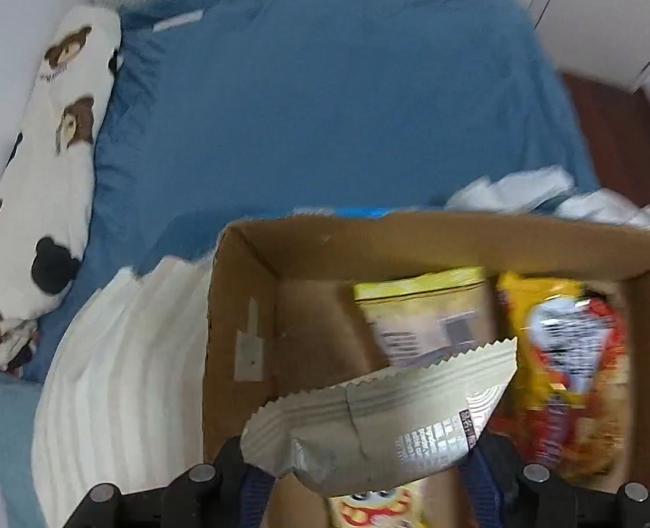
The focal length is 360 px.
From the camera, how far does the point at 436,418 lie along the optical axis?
8.1 centimetres

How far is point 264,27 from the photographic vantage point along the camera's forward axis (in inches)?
32.05

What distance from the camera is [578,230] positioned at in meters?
0.157

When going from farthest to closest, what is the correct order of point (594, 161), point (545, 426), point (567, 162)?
point (594, 161) → point (567, 162) → point (545, 426)

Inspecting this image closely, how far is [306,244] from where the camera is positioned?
0.647ft

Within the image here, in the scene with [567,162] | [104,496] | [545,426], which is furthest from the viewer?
[567,162]

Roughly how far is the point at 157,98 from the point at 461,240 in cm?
88.6

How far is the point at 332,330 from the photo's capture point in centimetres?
25.1

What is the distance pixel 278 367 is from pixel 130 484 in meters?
0.173

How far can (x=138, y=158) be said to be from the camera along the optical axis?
724 mm

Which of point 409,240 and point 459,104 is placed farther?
point 459,104

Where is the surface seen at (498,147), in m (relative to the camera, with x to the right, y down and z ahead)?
(0.367, -0.267, 0.683)

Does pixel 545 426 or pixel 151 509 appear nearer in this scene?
pixel 151 509

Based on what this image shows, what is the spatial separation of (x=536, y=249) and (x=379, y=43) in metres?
0.817

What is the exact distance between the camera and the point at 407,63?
76.1 cm

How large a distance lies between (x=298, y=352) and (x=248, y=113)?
0.651m

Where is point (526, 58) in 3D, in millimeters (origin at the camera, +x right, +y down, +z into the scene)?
(543, -613, 772)

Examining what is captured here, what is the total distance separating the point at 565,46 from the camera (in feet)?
4.068

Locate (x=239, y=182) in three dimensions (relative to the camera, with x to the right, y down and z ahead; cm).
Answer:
(-17.1, -16.4, 68.5)

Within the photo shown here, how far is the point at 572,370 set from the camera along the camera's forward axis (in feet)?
0.615

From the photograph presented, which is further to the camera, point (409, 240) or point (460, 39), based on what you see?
point (460, 39)

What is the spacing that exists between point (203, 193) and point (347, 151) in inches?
11.77

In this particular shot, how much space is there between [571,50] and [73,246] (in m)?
2.147
